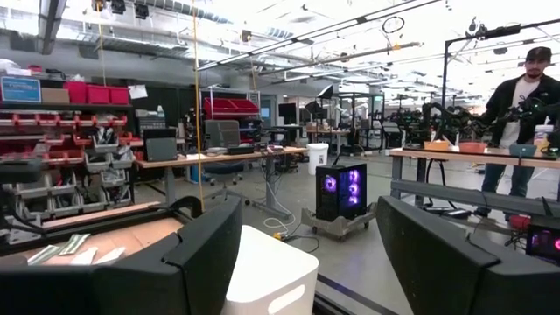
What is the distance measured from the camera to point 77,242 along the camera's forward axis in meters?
0.65

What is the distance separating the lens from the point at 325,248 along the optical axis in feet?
7.29

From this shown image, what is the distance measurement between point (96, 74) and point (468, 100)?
572.9cm

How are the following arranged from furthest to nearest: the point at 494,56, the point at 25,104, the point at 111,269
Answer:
the point at 494,56
the point at 25,104
the point at 111,269

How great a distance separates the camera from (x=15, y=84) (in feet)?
4.91

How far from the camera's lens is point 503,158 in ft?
4.91

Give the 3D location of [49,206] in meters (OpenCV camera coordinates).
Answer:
(-1.258, 0.258, 1.524)

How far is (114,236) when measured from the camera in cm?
69.4

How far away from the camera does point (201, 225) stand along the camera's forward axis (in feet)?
0.26

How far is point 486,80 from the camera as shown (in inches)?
164.09

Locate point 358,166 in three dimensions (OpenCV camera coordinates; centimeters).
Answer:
(68.0, 7.1, 249.1)

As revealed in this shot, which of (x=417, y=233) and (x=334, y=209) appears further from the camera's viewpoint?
(x=334, y=209)

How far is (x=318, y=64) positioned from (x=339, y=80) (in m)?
0.50

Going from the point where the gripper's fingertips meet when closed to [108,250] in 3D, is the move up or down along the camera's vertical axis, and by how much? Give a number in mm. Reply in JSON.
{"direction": "down", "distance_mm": 186}

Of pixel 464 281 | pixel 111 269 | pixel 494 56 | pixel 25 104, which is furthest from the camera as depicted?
pixel 494 56

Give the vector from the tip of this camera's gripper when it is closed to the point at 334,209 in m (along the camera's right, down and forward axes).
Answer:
(0.434, 0.403, 2.234)

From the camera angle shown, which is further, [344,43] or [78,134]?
[344,43]

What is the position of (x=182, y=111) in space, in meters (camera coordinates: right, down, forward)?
(-1.455, -0.694, 4.181)

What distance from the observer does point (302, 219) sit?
2.54 metres

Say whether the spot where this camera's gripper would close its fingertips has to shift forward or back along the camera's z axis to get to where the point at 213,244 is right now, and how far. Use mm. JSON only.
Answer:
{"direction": "back", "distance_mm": 35}

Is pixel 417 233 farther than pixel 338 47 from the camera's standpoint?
No

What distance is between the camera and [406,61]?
4825mm

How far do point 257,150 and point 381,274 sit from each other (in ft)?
4.74

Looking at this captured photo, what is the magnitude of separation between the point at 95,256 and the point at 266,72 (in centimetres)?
473.8

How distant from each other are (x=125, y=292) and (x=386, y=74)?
17.967 ft

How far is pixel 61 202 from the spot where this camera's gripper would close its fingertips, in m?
1.95

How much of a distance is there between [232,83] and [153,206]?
14.613 ft
